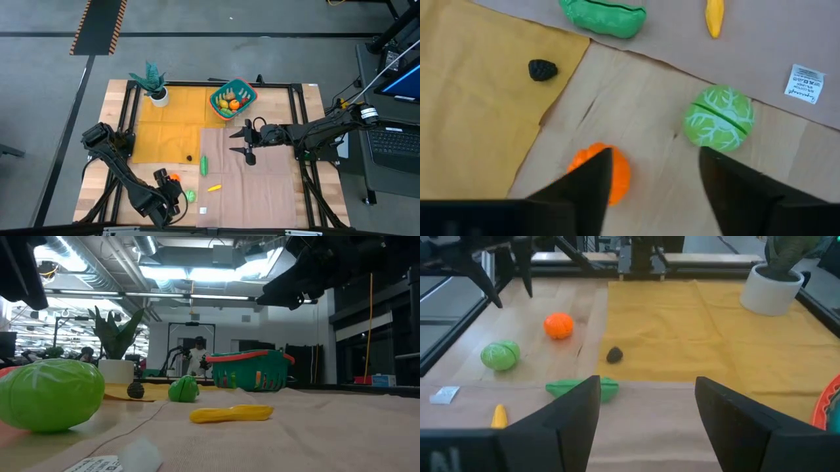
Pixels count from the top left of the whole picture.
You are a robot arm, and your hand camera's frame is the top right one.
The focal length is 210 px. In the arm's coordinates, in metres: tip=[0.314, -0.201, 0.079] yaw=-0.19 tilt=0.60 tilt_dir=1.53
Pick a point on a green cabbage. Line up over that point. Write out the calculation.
Green cabbage: at (720, 119)
Spot straight below the gripper: (653, 164)
Error right in the image ≈ 0.048 m
Error up in the image ≈ 0.029 m
Image right, in the arm's axes = (cos(yaw), sin(yaw)) = (cos(-0.19), sin(-0.19)) = (0.982, -0.189)
Image up, in the arm's axes = (-sin(yaw), cos(yaw)) = (0.189, 0.982)
Move = error right × image right + error up × image up = 0.048 × (0.982, -0.189) + 0.029 × (0.189, 0.982) = (0.053, 0.019) m
Goal = tip + move = (0.314, -0.201) + (0.053, 0.019) = (0.367, -0.182) m
Length of the move = √(0.053² + 0.019²) = 0.056 m
Lined up already (within 0.02 m)? 0.056 ≥ 0.02, so no
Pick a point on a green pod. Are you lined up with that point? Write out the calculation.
Green pod: at (602, 15)
Spot straight below the gripper: (653, 164)
Error right in the image ≈ -0.043 m
Error up in the image ≈ 0.137 m
Image right, in the arm's axes = (cos(yaw), sin(yaw)) = (cos(-0.19), sin(-0.19)) = (0.982, -0.189)
Image up, in the arm's axes = (-sin(yaw), cos(yaw)) = (0.189, 0.982)
Move = error right × image right + error up × image up = -0.043 × (0.982, -0.189) + 0.137 × (0.189, 0.982) = (-0.016, 0.143) m
Goal = tip + move = (0.314, -0.201) + (-0.016, 0.143) = (0.298, -0.058) m
Length of the move = √((-0.016)² + 0.143²) = 0.144 m
Lined up (within 0.02 m)? 0.144 ≥ 0.02, so no
